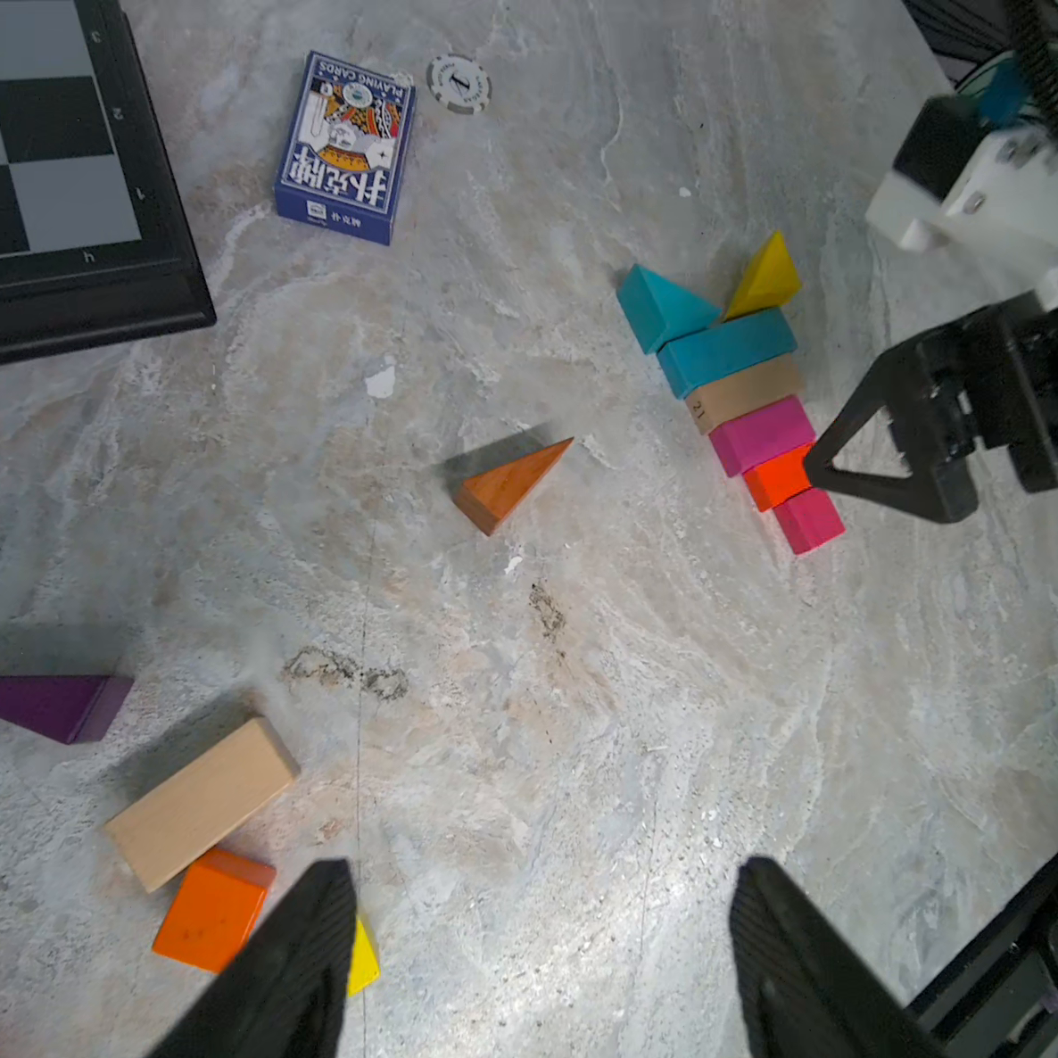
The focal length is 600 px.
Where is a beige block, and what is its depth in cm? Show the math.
Pixel: (201, 805)
Edge pixels: (179, 772), (225, 835)
Apparent size = sqrt((225 - 179)^2 + (835 - 772)^2) = 78 px
Real size: about 2.8 cm
Distance = focal length * real size / apparent size = 600 * 2.8 / 78 = 21.5 cm
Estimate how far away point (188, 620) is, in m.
0.26
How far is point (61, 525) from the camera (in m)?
0.26
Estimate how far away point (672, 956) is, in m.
0.28
